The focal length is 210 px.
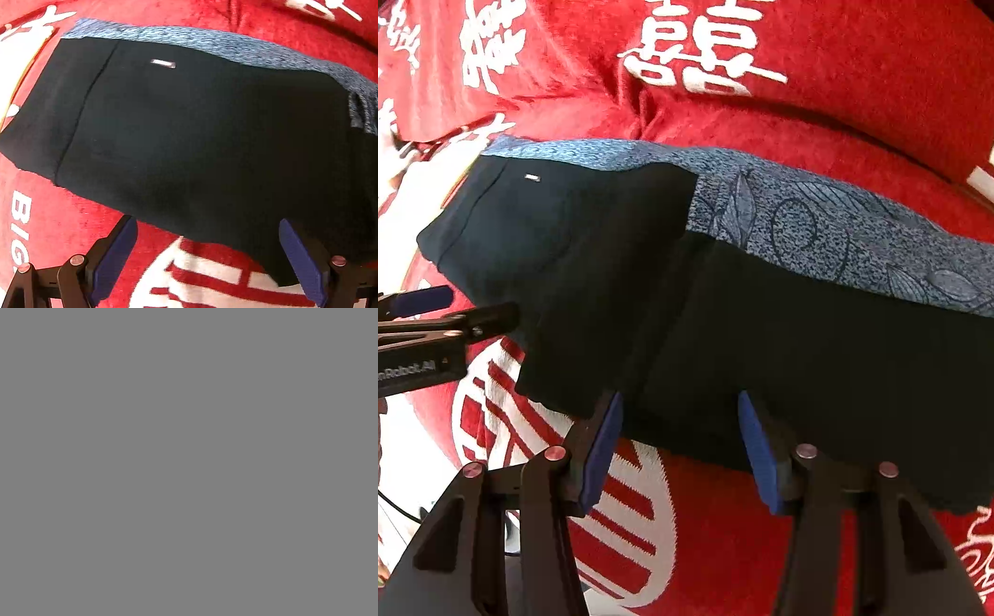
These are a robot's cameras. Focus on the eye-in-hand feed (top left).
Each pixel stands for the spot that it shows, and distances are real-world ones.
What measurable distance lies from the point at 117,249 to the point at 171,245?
0.10 meters

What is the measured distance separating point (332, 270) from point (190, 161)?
0.388 feet

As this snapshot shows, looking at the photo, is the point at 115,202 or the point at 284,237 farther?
the point at 115,202

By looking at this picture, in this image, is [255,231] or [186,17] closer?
[255,231]

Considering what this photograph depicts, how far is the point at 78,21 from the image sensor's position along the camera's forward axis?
0.19 meters

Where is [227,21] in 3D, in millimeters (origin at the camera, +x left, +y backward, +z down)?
(-48, -237, -181)

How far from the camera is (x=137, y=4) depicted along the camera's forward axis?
0.24 meters

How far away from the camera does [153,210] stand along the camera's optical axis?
0.477 ft

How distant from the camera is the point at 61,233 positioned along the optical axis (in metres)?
0.16

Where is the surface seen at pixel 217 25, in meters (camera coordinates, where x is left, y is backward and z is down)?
(-0.034, -0.235, -0.172)

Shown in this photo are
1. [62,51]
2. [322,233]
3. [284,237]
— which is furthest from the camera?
[62,51]

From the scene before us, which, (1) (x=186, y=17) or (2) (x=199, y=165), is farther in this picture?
(1) (x=186, y=17)

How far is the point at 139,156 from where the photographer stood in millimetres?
154

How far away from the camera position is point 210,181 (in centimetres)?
15.0

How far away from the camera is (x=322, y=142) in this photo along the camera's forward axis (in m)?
0.15

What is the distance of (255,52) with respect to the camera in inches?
7.13

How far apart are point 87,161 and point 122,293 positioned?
0.12 metres

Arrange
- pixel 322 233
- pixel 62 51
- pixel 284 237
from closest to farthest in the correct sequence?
pixel 284 237 < pixel 322 233 < pixel 62 51

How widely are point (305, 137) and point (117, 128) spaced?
0.16 metres

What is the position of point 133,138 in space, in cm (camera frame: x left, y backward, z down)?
(4.4, -15.7, -1.2)

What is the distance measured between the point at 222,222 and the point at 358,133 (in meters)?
0.15

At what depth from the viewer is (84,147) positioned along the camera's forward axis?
0.504 ft

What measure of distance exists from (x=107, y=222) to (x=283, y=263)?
0.15m
